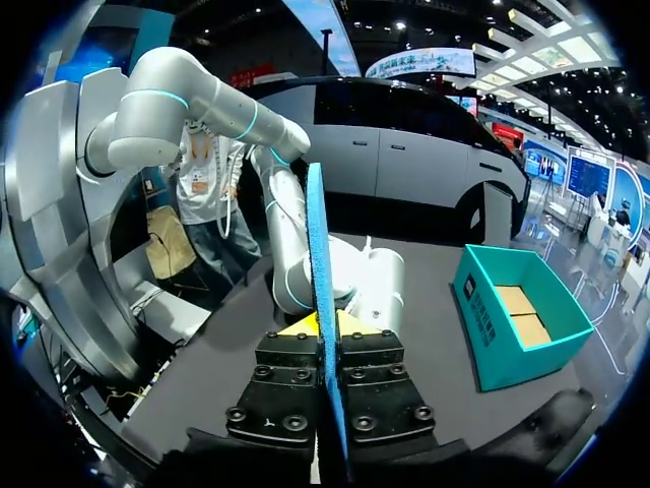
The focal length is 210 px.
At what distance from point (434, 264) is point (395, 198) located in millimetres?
1908

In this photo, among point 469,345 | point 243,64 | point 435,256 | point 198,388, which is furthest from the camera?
point 243,64

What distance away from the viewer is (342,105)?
7.268ft

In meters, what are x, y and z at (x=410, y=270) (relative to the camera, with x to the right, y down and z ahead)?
(0.259, 0.116, 0.651)

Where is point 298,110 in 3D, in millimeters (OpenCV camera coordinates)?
(-386, -1505, 2287)

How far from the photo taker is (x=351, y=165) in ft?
7.950

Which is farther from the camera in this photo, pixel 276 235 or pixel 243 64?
pixel 243 64

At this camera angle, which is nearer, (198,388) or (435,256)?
(198,388)

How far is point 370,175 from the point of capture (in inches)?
95.46

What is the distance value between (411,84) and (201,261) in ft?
8.883

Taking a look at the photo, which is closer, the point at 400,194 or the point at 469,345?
the point at 469,345

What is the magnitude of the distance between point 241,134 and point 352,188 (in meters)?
2.234

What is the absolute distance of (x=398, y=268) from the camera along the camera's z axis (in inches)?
15.59

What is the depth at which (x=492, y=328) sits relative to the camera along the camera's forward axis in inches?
11.86

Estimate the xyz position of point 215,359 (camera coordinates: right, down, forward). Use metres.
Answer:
(-0.230, 0.252, 0.336)

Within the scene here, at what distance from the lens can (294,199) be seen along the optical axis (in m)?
0.486

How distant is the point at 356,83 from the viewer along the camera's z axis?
6.805ft

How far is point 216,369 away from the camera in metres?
0.315

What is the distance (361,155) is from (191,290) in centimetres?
221.7

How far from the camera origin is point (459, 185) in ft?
7.134

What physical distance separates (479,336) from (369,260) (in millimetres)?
304

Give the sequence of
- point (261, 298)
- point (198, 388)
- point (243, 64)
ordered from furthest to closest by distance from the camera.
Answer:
1. point (243, 64)
2. point (261, 298)
3. point (198, 388)

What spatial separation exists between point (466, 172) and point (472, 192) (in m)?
0.252
